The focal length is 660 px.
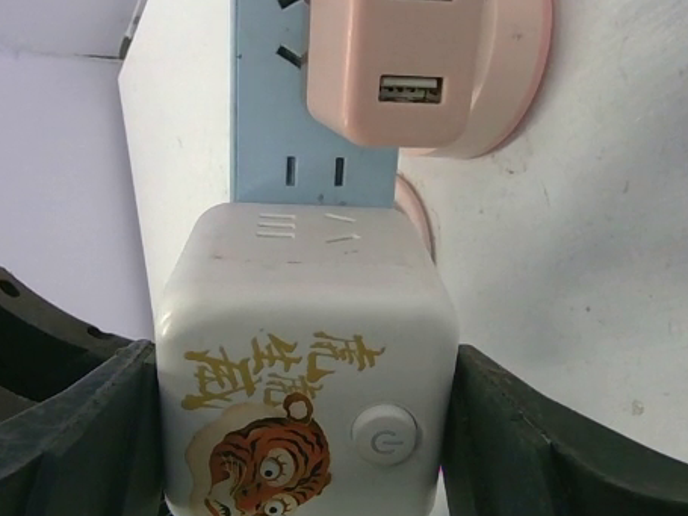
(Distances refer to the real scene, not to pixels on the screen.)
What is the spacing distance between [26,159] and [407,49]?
782 millimetres

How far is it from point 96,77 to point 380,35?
84.1 cm

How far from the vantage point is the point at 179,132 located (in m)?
0.666

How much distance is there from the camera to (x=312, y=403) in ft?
0.394

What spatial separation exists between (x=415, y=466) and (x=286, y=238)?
0.054 metres

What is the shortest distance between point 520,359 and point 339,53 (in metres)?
0.183

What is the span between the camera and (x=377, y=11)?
13.1 centimetres

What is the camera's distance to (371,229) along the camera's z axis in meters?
0.152

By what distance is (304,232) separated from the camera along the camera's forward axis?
147 mm

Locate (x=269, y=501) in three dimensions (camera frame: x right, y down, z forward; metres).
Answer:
(-0.014, 0.047, 0.125)

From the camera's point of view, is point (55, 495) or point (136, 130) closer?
point (55, 495)

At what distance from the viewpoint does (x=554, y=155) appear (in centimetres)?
26.1

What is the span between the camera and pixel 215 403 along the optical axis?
4.66 inches

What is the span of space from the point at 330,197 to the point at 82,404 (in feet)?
0.292

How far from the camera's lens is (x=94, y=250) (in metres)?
0.806

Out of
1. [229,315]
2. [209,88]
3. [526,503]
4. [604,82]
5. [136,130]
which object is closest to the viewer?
[526,503]

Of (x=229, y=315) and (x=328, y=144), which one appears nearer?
(x=229, y=315)

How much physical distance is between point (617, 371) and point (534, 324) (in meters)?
0.041

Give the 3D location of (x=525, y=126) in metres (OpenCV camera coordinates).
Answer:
(0.074, -0.054, 0.273)

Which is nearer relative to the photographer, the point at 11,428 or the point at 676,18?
the point at 11,428

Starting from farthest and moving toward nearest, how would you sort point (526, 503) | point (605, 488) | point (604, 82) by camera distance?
point (604, 82) > point (526, 503) > point (605, 488)

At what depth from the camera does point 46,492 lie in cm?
7.5

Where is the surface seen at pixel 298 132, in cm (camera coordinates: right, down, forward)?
(-1.1, -3.1, 16.5)
